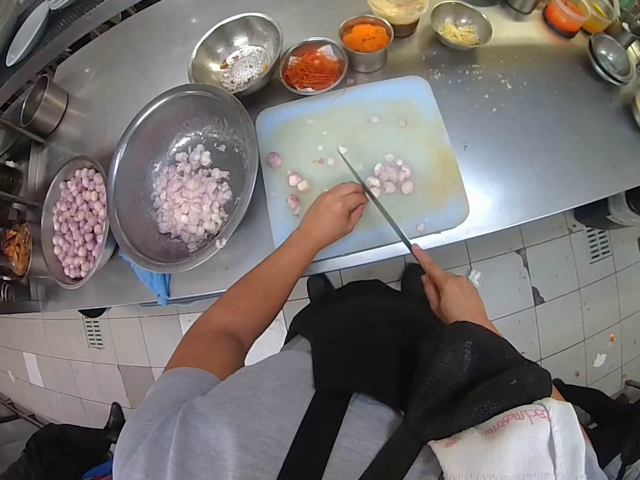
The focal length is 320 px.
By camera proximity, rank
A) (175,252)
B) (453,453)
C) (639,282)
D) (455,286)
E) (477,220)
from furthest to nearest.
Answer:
1. (639,282)
2. (175,252)
3. (477,220)
4. (455,286)
5. (453,453)

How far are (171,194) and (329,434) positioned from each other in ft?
2.078

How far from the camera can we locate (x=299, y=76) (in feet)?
2.126

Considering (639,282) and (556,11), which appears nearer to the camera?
(556,11)

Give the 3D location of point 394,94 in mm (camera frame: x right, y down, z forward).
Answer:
(152, -303, 614)

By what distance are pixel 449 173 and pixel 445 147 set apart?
5.6 centimetres

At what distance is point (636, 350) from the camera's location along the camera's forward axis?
1.193 m

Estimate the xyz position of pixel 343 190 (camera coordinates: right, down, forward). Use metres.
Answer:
(0.039, -0.083, 0.541)

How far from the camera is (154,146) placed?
0.669 meters

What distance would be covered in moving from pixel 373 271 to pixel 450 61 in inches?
39.39

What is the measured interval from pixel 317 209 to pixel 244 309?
21.0 cm

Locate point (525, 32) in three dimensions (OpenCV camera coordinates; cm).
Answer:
(56.3, -57.1, 62.1)

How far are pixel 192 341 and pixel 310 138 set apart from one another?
0.445 m

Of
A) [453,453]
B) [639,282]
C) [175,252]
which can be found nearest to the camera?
[453,453]

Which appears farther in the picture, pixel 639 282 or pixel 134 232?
pixel 639 282

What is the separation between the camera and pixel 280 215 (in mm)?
635

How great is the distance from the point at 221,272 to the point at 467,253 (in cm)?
113.4

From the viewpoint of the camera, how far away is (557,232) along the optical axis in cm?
131.3

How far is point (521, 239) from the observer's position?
4.395 ft

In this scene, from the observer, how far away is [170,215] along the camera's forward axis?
66.4 cm

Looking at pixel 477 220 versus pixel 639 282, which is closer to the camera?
pixel 477 220

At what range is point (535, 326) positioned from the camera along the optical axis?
4.297 feet

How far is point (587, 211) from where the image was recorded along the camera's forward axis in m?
1.268
